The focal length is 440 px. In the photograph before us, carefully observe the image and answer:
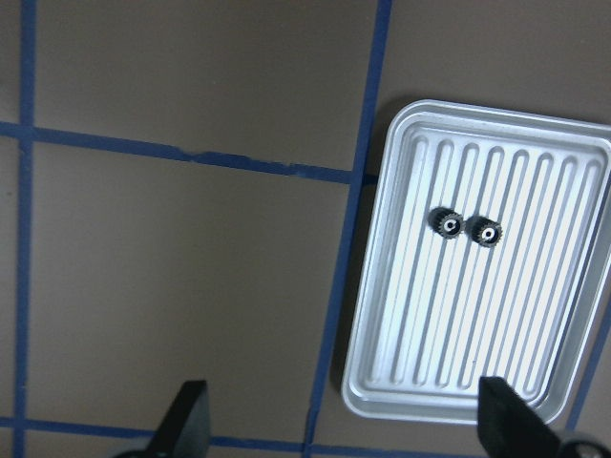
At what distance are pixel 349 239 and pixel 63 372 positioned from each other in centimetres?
25.4

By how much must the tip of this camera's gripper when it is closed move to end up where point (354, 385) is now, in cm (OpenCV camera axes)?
(2.6, 7.5, 21.2)

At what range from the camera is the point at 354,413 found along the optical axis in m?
0.383

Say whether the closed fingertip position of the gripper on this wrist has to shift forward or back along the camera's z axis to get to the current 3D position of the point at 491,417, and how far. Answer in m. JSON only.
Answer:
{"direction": "back", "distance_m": 0.024}

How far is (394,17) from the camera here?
0.307 meters

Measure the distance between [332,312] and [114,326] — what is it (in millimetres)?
173

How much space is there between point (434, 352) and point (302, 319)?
0.116 m

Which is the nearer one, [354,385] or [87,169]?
[87,169]

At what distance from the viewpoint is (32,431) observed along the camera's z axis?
365mm

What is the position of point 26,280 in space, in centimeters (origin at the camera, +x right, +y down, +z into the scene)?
(-21.7, 4.1, 33.4)

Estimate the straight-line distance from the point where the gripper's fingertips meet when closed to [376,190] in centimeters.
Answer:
19.0

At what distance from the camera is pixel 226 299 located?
34.9 cm

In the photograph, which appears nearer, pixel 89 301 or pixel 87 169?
pixel 87 169

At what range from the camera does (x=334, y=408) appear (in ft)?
1.249

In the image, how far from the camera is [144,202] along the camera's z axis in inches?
12.84

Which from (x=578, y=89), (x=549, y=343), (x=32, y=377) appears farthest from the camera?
(x=549, y=343)

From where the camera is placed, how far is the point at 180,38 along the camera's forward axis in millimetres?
301

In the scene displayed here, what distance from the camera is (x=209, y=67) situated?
1.007ft

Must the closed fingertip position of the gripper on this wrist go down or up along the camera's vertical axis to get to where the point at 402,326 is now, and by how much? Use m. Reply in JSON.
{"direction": "down", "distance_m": 0.023}

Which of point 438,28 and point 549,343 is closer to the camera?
point 438,28

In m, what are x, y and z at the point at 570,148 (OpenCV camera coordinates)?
(0.198, -0.059, 0.336)

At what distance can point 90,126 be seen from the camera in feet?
1.019

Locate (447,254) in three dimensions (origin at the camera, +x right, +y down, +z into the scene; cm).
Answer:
(10.8, 2.3, 35.0)

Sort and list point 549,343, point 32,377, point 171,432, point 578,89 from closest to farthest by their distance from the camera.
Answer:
point 171,432
point 578,89
point 32,377
point 549,343

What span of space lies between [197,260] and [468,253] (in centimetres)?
21.3

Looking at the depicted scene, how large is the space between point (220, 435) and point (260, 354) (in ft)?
0.277

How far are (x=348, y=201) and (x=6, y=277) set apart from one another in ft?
0.873
